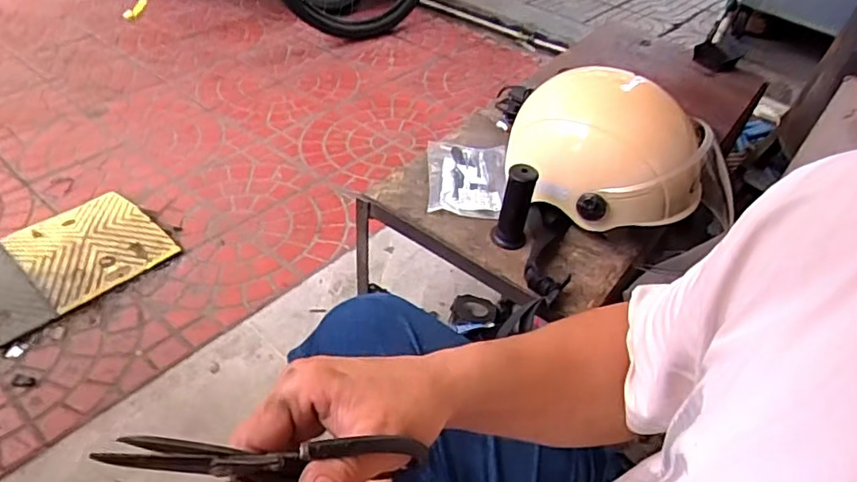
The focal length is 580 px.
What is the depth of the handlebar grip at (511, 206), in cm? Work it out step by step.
Endpoints: (522, 163), (505, 249)
True size ≈ 10.9 cm
Size in the image = √((522 - 505)² + (249 - 163)²) = 88 px
Distance = focal length × true size / size in the image = 580 × 10.9 / 88 = 71.8 cm
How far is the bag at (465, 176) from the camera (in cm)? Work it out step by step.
Endpoints: (428, 180), (505, 180)
True size ≈ 11.1 cm
Size in the image = 505 - 428 = 77 px
Distance = focal length × true size / size in the image = 580 × 11.1 / 77 = 83.6 cm
